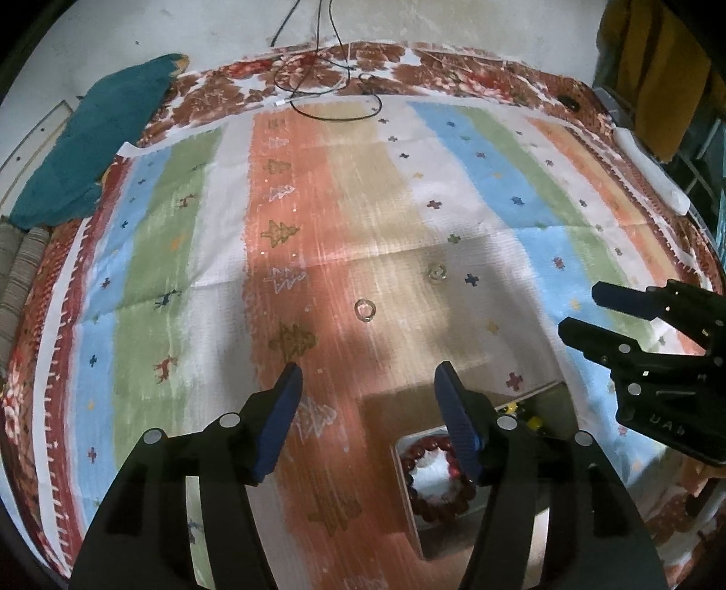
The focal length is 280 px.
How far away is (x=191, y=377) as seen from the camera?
21.3cm

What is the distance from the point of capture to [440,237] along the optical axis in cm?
30.6

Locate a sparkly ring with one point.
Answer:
(437,272)

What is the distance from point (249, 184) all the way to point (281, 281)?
171mm

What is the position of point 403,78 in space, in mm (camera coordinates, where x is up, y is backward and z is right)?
(568, -549, 93)

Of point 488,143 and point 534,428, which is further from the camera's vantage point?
point 488,143

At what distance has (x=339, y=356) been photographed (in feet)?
0.770

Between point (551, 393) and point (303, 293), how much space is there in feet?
0.785

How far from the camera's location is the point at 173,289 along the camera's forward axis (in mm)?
255

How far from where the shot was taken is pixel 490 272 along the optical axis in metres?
0.287

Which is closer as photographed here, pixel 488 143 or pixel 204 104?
pixel 488 143

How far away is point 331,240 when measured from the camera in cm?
29.6

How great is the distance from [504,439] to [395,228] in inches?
10.65

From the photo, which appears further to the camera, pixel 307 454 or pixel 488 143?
pixel 488 143

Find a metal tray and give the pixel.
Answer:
(412, 519)

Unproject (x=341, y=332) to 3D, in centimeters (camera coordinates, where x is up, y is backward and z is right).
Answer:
(-2.9, -24.6, -2.3)

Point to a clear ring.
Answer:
(365,310)

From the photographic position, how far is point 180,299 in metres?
0.249

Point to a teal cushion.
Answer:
[91, 141]

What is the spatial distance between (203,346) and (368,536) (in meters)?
0.220

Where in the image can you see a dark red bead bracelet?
[431, 493]

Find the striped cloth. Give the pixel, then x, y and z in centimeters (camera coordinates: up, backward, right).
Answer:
(191, 236), at (7.7, -29.0, -21.8)

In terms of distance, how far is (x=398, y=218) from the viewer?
31.7 cm
